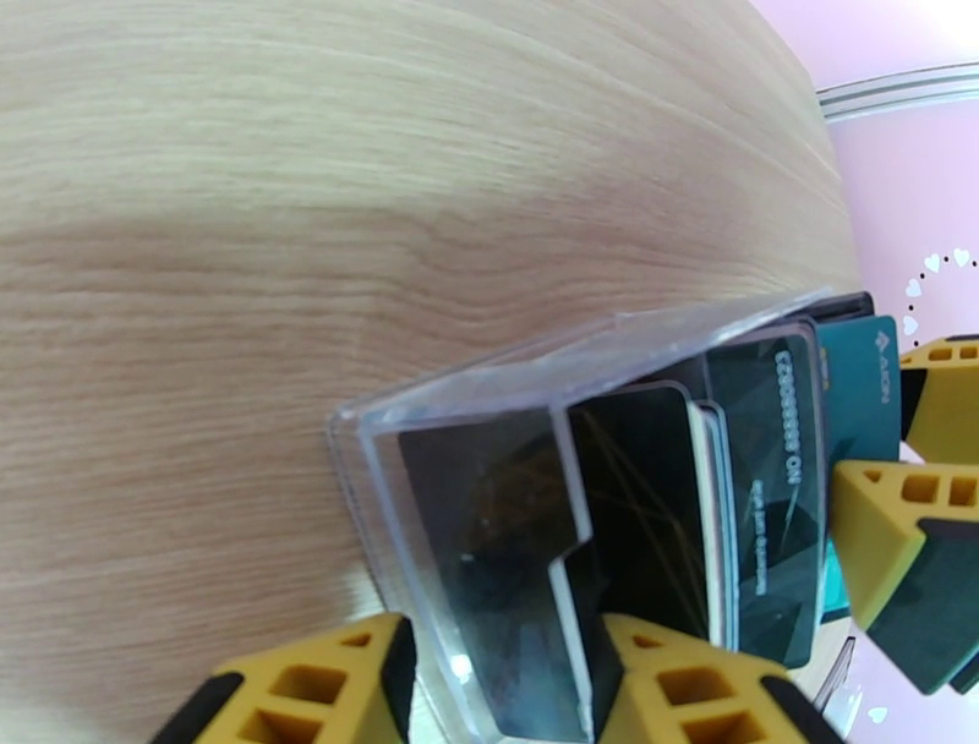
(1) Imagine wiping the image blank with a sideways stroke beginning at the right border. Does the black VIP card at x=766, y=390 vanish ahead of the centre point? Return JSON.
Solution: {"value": "yes"}
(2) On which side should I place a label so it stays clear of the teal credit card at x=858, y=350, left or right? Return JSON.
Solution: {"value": "left"}
